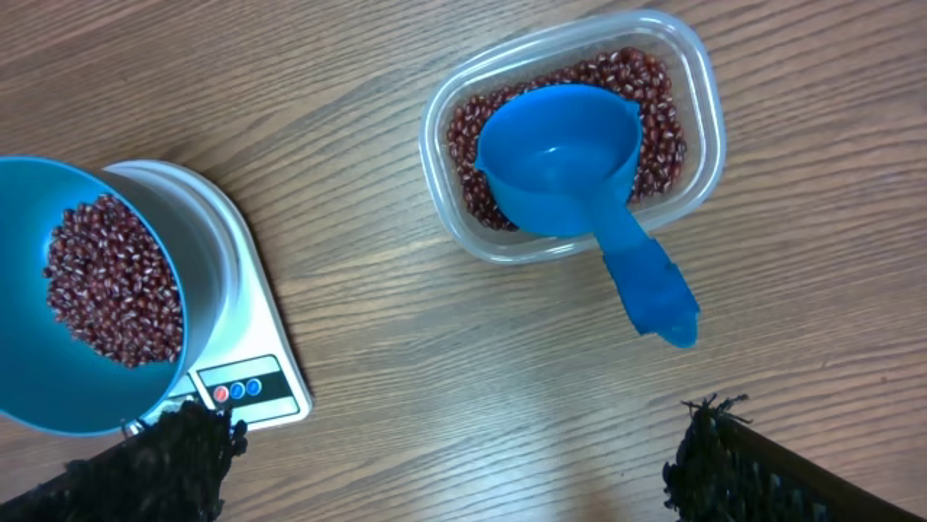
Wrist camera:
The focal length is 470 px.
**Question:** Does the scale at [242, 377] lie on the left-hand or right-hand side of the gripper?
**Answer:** left

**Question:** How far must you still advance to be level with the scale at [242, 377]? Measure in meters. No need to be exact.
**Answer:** approx. 0.22 meters

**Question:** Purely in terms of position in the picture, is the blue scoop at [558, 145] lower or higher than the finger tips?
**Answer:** higher

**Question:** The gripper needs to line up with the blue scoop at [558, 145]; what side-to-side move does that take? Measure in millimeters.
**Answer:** right by 61 millimeters

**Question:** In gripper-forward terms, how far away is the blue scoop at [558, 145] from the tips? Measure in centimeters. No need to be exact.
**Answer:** approx. 23 centimeters

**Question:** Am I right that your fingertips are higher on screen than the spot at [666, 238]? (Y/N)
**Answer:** N

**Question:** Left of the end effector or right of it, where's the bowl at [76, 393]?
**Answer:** left

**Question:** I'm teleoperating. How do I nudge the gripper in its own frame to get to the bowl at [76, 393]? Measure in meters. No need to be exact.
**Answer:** left by 0.26 meters; down by 0.14 meters; forward by 0.17 meters

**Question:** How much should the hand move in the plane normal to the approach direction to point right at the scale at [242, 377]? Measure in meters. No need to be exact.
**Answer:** left by 0.17 meters; down by 0.16 meters

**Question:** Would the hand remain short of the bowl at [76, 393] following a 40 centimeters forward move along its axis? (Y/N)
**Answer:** N

